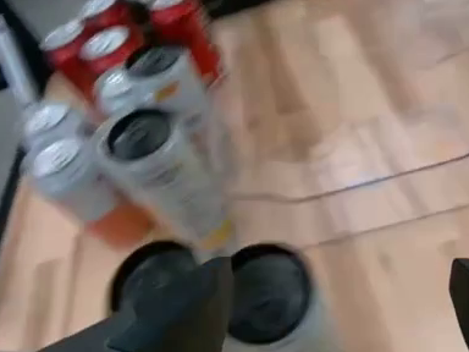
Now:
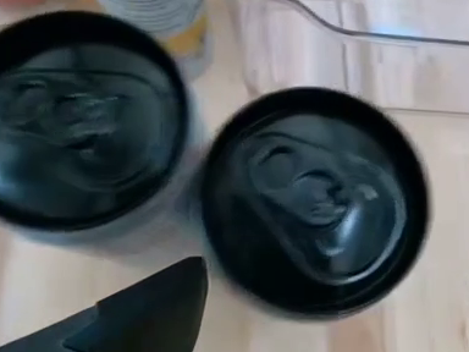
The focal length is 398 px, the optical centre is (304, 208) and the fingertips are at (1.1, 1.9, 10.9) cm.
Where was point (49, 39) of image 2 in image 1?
[144, 256]
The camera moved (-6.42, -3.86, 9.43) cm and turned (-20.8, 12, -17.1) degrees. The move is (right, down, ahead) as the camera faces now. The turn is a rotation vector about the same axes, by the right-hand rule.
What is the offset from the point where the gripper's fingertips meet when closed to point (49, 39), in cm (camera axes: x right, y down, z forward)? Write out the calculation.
Match in image 1: (144, 256)
Lens distortion: small
With the camera's turn undone = (144, 256) rotated by (20.8, -12, 17.1) degrees = (41, 35)
Shift in x = 41 - 49 = -8 px, too small to triangulate
Depth ≈ 10.1 cm
Right of the camera = (x - centre x) · depth / focal length = (49 - 304) · 10.1 / 398 = -6.5 cm
Down from the camera = (y - centre y) · depth / focal length = (39 - 208) · 10.1 / 398 = -4.3 cm
Offset = (right, down, depth) - fingertips = (-6.5, -4.3, 10.1) - (1.1, 1.9, 10.9) = (-7.6, -6.2, -0.8) cm
Between the fingers? no
